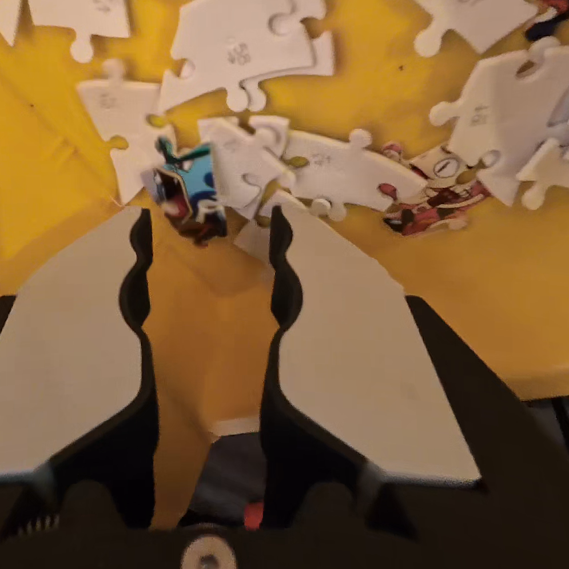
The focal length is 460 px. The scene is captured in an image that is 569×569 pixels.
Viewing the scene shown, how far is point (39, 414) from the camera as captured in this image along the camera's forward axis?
0.215 ft

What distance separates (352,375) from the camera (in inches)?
3.14

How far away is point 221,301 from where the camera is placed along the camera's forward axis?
18.0 centimetres

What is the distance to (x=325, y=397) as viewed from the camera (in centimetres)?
7.6

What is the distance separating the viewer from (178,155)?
127 millimetres

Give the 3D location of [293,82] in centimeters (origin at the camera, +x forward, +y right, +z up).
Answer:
(11.2, 0.1, 5.1)

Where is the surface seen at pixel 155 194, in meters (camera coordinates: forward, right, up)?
(0.137, -0.041, 0.029)

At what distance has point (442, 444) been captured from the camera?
0.072 m

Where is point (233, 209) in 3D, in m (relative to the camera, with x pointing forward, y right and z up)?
(0.143, -0.018, 0.025)

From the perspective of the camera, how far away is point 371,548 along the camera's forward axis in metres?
0.055

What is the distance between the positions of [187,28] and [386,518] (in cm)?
10.2

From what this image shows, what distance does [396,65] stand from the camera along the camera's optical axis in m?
0.109

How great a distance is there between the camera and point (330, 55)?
0.342 ft
